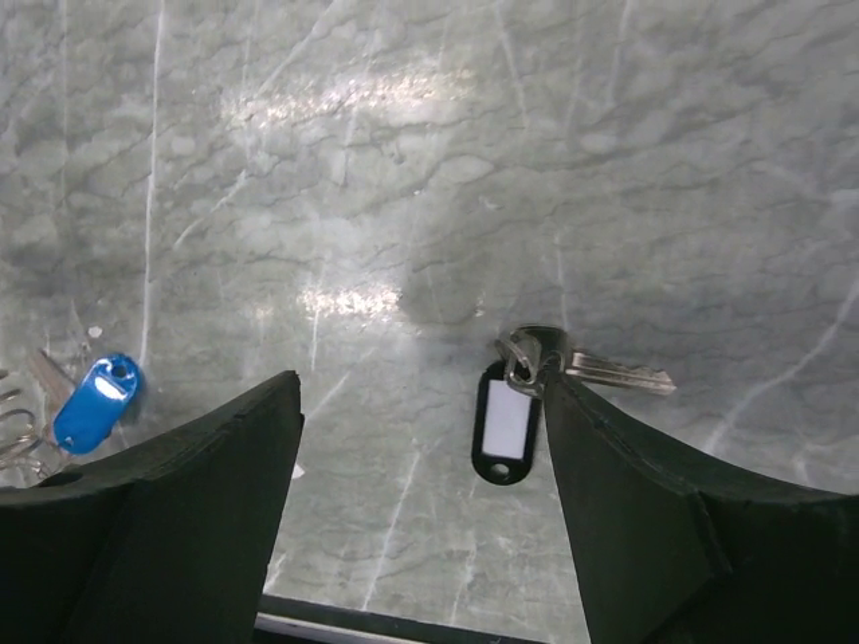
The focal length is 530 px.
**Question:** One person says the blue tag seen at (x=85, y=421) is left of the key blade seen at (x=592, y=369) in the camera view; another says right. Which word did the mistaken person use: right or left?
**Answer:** right

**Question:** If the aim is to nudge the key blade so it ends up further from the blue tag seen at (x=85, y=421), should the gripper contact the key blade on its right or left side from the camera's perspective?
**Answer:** left

